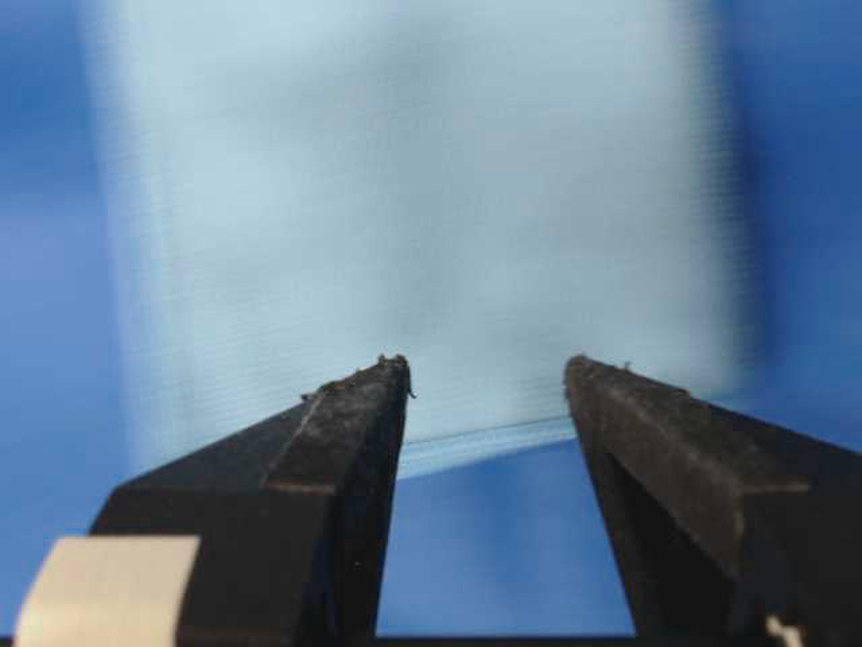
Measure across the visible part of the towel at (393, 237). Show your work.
Actual size ≈ 14.4 cm
Opposite edges: (116, 237), (723, 237)
Size in pixels = 723 − 116 = 607 px
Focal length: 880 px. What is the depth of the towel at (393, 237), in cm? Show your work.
Distance from the camera = focal length × actual size / size in pixels = 880 × 14.4 / 607 = 20.9 cm
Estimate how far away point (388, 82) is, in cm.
19.6
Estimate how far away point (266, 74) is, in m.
0.204
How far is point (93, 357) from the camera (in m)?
0.223
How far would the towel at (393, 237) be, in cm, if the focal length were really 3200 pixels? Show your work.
Distance from the camera = focal length × actual size / size in pixels = 3200 × 14.4 / 607 = 75.9 cm
